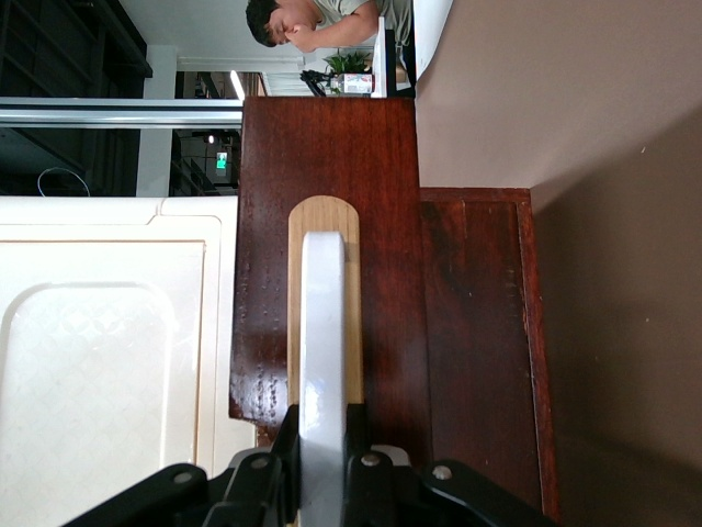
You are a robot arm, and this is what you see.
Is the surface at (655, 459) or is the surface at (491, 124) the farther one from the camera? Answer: the surface at (491, 124)
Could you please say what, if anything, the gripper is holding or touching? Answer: The gripper's black jaws appear to be around a long white bar.
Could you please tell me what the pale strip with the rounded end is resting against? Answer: It is against a dark reddish-brown wooden surface.
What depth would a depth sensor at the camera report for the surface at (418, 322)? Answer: 0.175 meters
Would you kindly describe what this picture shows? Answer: A black gripper is at a white bar in front of a pale wood strip and dark reddish-brown wood, with a cream-white panel on the left, a brownish surface on the right and a person in the background at the top.
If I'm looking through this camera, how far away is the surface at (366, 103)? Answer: 0.194 meters
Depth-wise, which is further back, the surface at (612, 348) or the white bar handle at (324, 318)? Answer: the surface at (612, 348)
